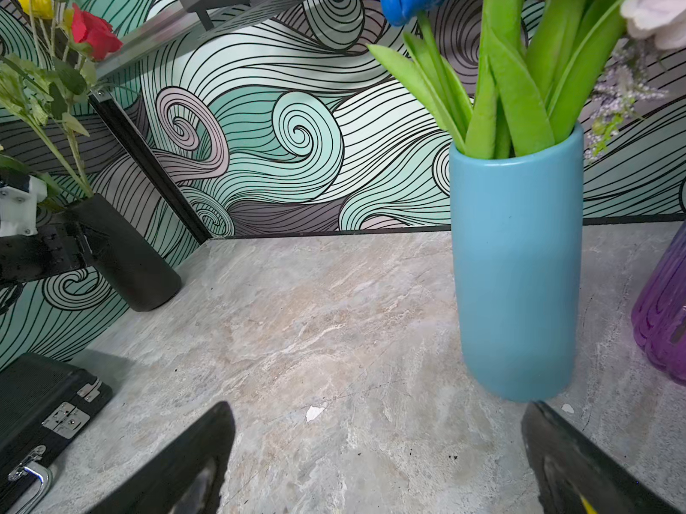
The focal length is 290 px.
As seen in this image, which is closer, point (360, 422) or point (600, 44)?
point (600, 44)

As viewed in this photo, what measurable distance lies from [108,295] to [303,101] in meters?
0.595

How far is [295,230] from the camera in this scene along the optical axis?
707 millimetres

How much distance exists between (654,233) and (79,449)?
2.587 ft

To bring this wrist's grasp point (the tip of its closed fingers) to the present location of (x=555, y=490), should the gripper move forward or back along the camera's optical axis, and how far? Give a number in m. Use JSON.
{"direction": "back", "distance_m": 0.019}

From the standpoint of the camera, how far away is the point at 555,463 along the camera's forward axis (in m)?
0.074

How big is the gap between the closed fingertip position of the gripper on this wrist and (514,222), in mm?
132

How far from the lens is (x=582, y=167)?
0.147m

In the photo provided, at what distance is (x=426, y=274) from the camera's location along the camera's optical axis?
16.51 inches

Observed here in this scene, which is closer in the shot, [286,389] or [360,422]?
[360,422]

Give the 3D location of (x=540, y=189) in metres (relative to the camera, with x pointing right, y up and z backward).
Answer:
(0.108, 0.034, -0.146)

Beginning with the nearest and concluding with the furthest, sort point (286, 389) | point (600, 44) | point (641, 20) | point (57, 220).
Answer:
point (641, 20)
point (600, 44)
point (286, 389)
point (57, 220)

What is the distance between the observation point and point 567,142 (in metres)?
0.136

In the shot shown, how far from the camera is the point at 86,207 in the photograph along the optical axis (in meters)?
0.535

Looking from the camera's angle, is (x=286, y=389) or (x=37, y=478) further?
(x=37, y=478)

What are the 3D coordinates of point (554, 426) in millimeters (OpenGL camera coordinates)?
(60, -45, -76)

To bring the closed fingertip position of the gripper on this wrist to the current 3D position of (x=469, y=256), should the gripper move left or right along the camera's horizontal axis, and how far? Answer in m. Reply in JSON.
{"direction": "right", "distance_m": 0.079}

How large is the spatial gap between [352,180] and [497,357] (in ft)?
1.338

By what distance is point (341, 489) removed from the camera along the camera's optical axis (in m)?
0.262

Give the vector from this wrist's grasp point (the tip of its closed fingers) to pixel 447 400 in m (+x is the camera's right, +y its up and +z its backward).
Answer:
(0.094, -0.084, -0.184)

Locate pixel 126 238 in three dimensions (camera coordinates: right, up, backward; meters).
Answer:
(-0.395, 0.032, -0.580)

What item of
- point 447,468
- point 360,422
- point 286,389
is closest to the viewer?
point 447,468

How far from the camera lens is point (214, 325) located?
52.5 cm

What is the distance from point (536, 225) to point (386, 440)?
22.8 cm

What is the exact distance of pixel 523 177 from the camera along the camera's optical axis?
14.5 centimetres

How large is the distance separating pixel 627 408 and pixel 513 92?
265mm

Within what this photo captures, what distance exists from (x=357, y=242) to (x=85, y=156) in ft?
1.996
